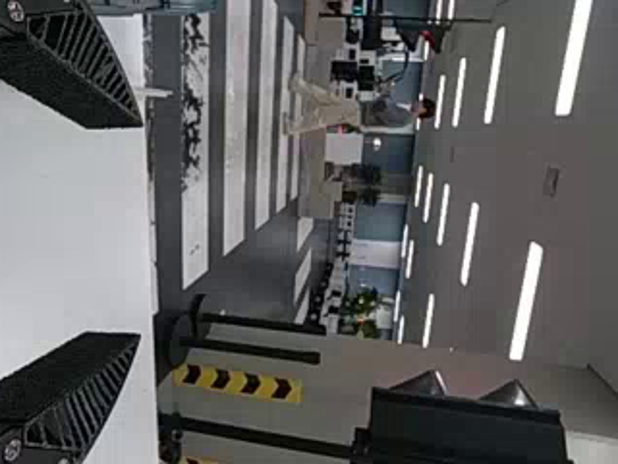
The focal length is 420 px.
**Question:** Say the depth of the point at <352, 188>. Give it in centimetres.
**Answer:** 1244.7 centimetres

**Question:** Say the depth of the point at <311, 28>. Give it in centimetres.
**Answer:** 588.3 centimetres

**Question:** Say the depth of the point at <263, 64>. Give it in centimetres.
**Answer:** 391.6 centimetres

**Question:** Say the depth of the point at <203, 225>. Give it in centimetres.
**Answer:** 281.4 centimetres

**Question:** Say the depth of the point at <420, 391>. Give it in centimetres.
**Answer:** 180.9 centimetres

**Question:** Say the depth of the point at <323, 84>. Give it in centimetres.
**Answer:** 751.5 centimetres

